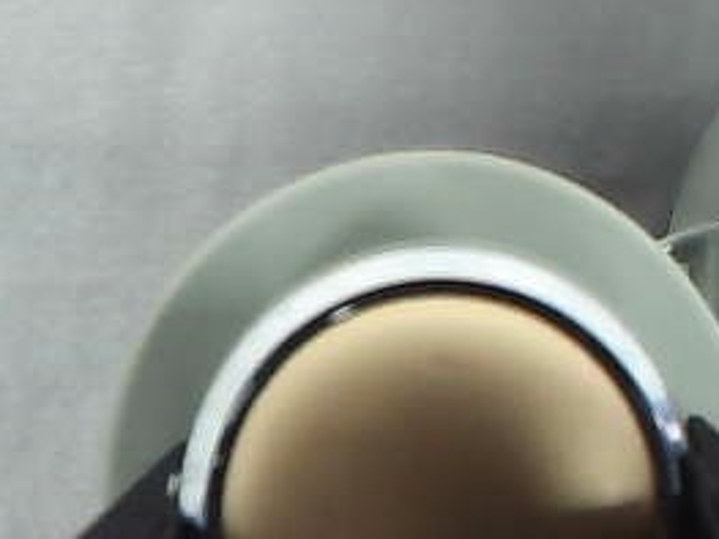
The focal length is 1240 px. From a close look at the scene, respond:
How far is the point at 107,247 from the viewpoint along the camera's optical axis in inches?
17.21

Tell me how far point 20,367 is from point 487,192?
337mm

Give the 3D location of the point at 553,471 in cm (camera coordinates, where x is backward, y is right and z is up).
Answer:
(-10.6, 1.6, -1.7)

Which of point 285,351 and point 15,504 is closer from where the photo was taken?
point 285,351

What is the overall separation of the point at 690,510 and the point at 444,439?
0.022m

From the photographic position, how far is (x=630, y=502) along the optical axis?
106 mm

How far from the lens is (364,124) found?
436 mm

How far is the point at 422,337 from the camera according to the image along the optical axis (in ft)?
0.354

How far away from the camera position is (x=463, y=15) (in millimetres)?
439

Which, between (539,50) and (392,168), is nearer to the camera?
(392,168)

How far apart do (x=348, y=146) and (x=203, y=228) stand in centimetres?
5.7

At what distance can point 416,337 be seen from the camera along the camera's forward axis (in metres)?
0.108

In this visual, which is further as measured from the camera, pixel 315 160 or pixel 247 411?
pixel 315 160

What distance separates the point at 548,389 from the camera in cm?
10.7

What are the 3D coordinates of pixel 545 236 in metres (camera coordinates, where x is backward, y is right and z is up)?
(-0.122, 0.018, 0.003)

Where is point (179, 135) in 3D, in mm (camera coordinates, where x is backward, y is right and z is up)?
(-441, -63, 47)

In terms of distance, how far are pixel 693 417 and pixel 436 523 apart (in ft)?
0.099

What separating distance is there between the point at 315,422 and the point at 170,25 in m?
0.361

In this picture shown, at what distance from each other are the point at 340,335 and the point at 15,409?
34.4 centimetres

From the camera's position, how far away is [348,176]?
0.127 metres

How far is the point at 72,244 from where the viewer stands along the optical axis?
439 mm
